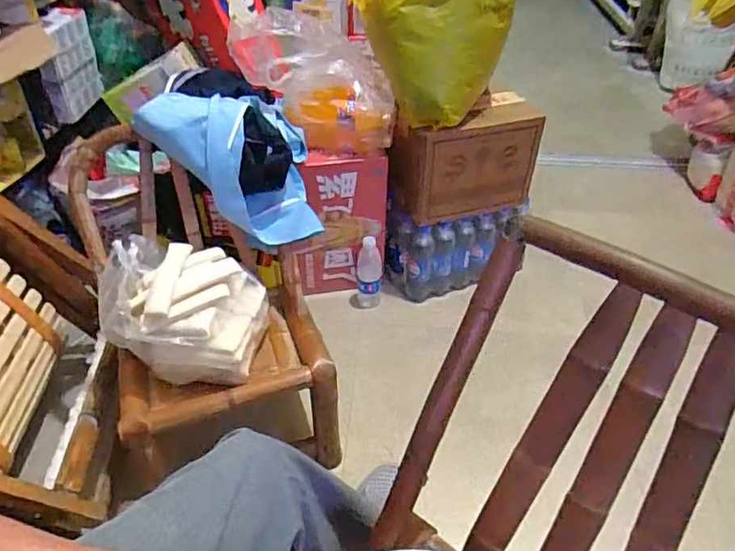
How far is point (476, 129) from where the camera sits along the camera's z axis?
4.007ft

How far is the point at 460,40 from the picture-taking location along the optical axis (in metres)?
1.093

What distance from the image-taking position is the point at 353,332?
55.54 inches

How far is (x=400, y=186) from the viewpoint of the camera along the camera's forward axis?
4.362 ft

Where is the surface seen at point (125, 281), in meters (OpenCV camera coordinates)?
(-0.389, 0.010, 0.878)

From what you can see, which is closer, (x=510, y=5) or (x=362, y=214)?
(x=510, y=5)

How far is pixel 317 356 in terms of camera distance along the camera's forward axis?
98.9cm

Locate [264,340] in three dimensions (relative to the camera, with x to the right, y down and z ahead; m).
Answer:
(-0.191, 0.120, 1.010)

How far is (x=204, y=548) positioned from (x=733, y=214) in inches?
71.75

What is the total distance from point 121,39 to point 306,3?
504 mm

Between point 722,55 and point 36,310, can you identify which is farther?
point 722,55

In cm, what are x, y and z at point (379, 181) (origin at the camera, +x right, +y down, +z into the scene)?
(2.9, -22.2, 129.0)

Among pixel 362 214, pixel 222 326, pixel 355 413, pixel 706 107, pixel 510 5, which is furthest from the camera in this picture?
pixel 706 107

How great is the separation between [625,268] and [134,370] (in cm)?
77.4

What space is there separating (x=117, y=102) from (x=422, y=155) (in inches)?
29.83

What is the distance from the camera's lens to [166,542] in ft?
1.560

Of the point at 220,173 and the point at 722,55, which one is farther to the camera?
the point at 722,55

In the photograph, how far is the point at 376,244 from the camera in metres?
1.419

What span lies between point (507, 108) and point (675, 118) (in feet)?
3.094

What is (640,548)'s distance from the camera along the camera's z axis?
55.6 centimetres

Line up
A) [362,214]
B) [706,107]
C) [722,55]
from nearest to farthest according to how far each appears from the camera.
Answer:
[362,214]
[706,107]
[722,55]

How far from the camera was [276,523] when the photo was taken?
0.523m

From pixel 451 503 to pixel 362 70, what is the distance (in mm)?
951
